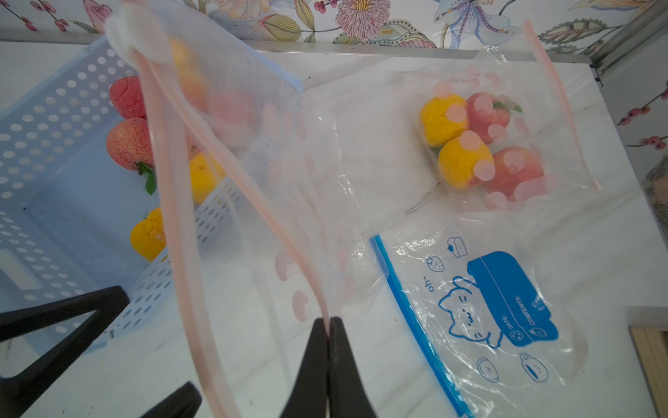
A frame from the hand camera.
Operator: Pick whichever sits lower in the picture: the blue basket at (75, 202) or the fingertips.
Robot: the fingertips
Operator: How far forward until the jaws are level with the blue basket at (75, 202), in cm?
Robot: 20.9
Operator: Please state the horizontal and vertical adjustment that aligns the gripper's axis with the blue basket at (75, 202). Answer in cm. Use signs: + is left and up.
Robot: [+33.5, -5.3]
